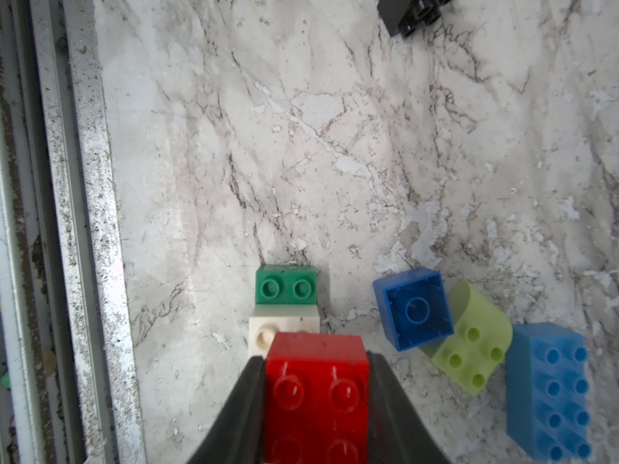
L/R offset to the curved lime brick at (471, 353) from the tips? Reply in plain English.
Just about 86 mm right.

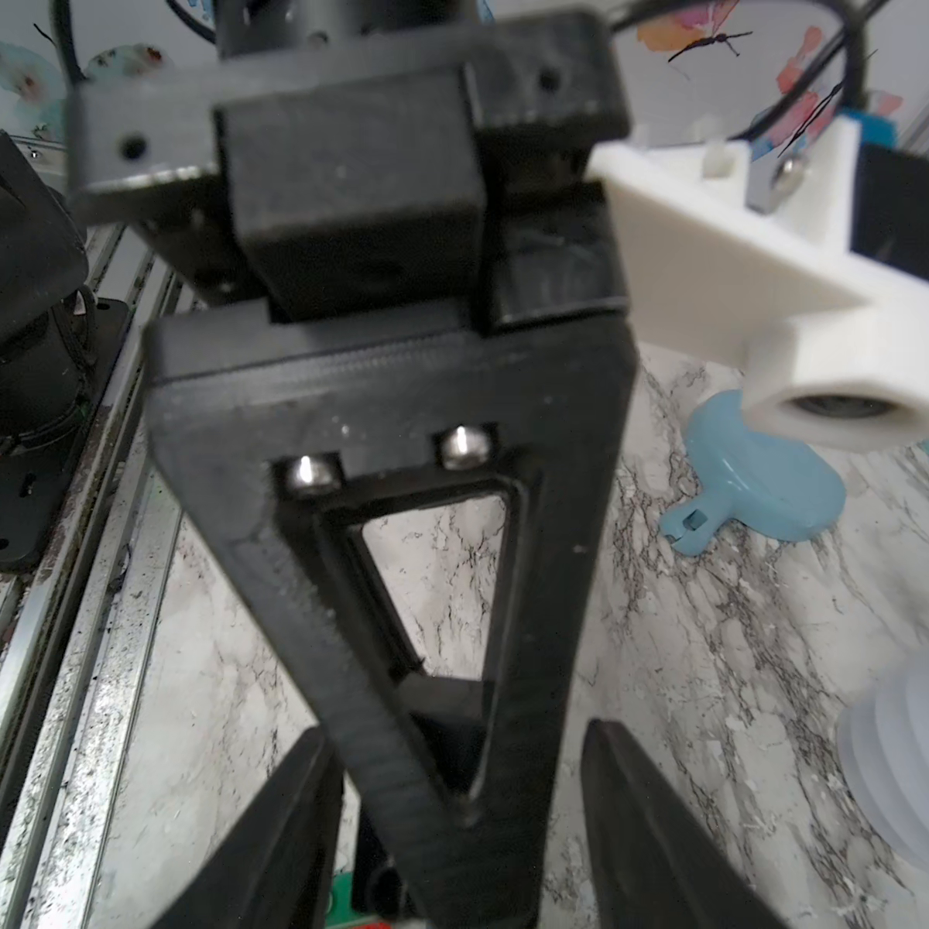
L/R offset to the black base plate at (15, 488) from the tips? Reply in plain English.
Just about 247 mm left.

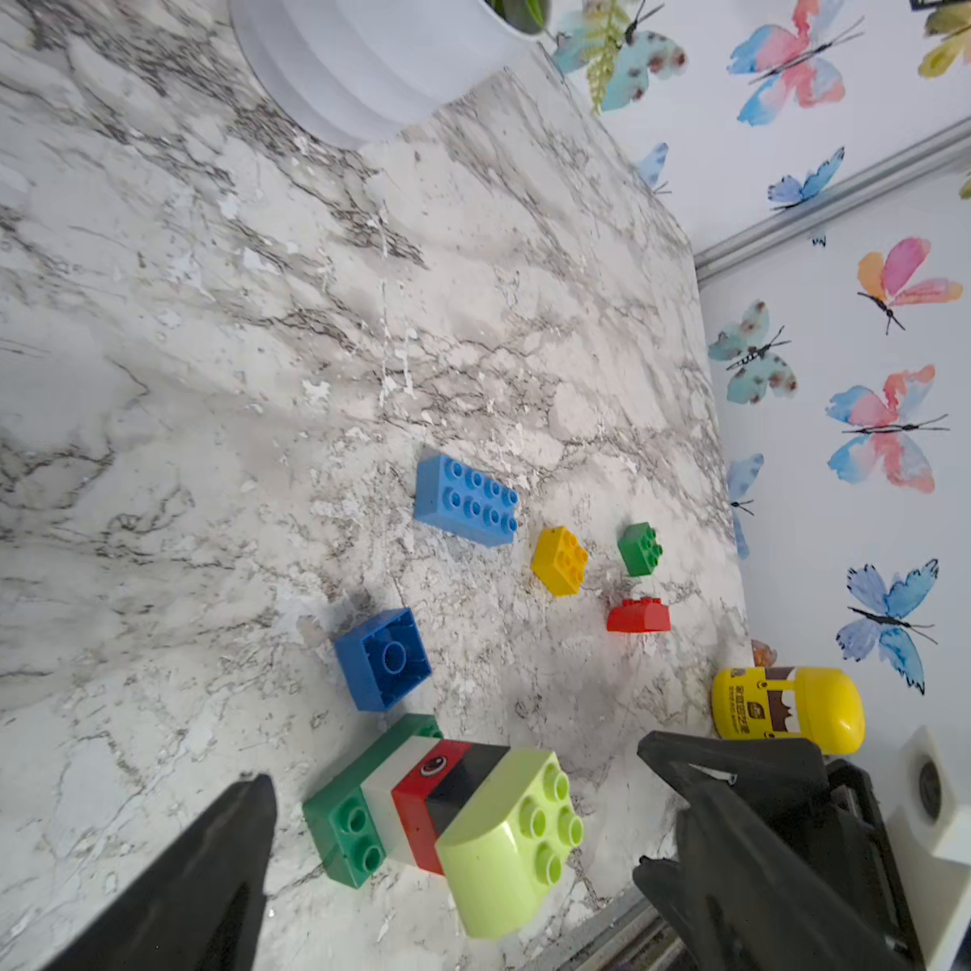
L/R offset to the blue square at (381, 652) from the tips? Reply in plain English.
Just about 39 mm left.

